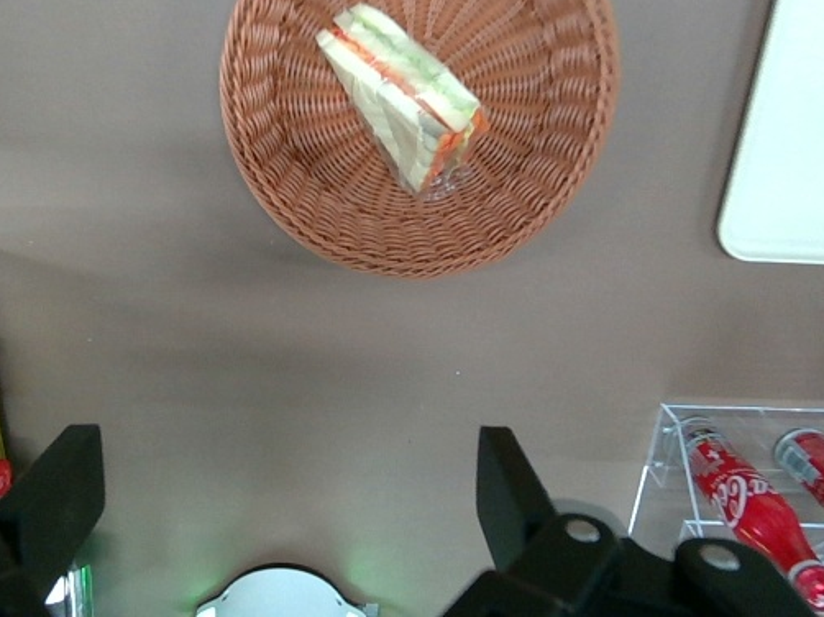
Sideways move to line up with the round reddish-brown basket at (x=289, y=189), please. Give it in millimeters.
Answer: 28 left
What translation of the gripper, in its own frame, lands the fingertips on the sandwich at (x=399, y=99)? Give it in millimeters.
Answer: 51 right, 95 up, 272 forward
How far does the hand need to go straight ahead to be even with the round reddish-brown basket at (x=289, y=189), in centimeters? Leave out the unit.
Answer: 35.7
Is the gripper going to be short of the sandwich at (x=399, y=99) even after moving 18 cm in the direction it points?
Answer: Yep.
